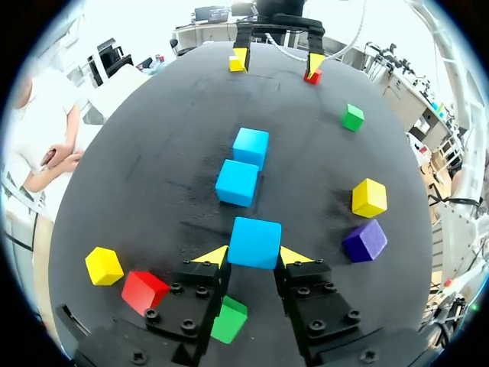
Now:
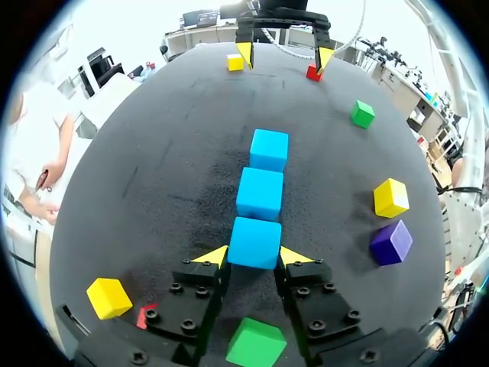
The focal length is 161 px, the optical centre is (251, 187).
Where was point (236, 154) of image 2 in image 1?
[225, 149]
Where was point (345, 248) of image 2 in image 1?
[317, 240]
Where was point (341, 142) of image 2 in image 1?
[326, 143]
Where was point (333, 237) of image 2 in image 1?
[305, 228]
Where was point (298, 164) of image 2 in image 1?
[279, 160]
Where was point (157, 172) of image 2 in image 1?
[156, 161]
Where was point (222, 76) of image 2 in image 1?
[222, 76]
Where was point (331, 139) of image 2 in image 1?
[316, 140]
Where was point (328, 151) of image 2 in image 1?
[311, 151]
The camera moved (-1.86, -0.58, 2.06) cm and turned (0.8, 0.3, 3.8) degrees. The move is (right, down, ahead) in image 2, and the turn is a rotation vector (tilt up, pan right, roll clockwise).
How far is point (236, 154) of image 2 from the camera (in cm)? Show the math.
Match in image 1: (225, 149)
Lens distortion: small
With the camera's turn undone = (225, 149) rotated by (-0.8, -0.3, -3.8) degrees = (222, 153)
Parallax in x = 222 − 236 = -14 px
Pixels from centre = 222 − 251 = -29 px
Depth = (focal length × move right − pixels from centre × move ahead) / parallax = (161 × (-1.86) − (-29) × 2.06) / (-14) = (-299.46 − (-59.74)) / (-14) = -239.72 / (-14) = 17.1 cm
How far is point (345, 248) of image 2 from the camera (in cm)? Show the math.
Match in image 1: (317, 240)
Lens distortion: too large to triangulate
Depth ≈ 12.0 cm
